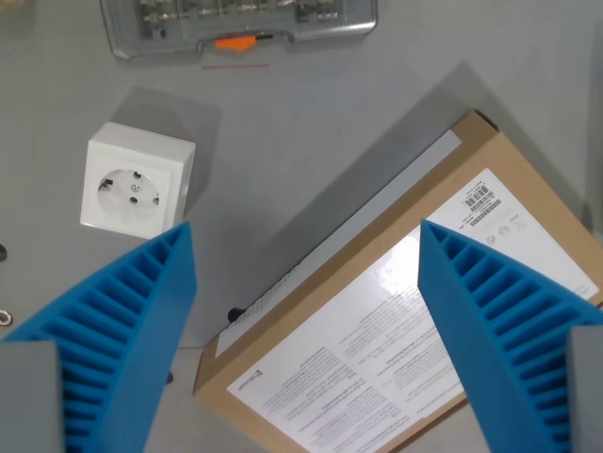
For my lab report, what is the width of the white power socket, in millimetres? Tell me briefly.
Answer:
Just about 67 mm.
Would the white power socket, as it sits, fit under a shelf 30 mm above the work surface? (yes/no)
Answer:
No.
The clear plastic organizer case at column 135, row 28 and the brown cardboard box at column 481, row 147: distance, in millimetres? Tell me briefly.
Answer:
Straight line: 230 mm.
